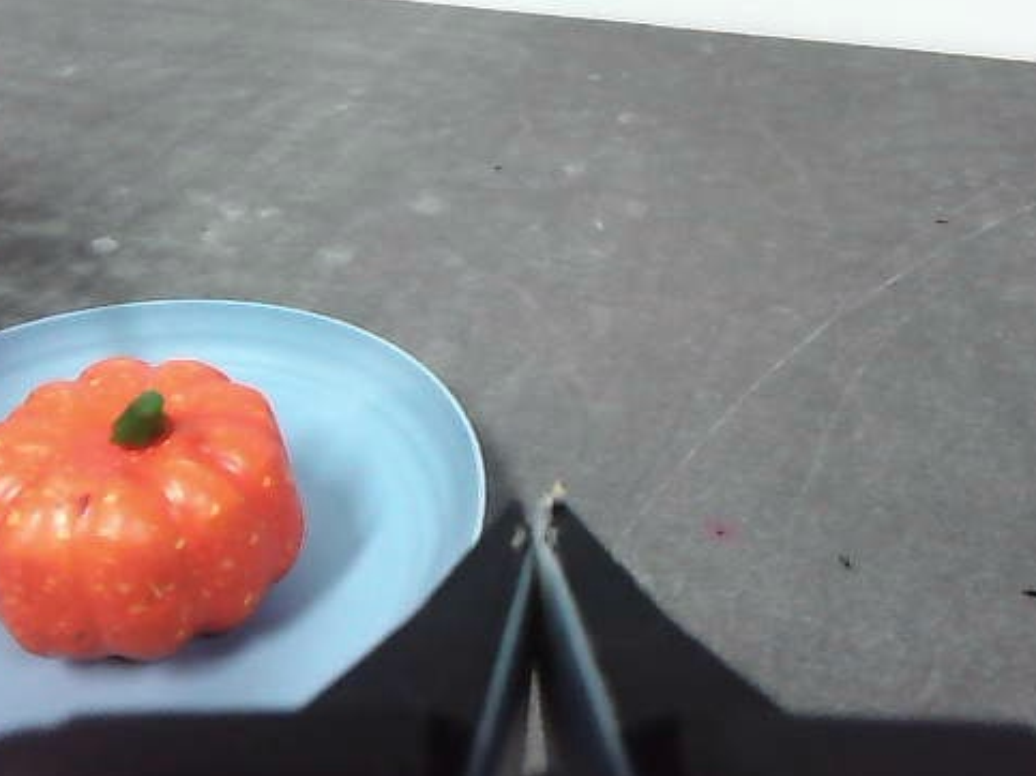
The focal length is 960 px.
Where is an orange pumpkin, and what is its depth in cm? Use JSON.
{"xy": [136, 515], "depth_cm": 21.8}
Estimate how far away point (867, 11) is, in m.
0.700
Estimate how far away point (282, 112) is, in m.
0.559
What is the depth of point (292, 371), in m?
0.336
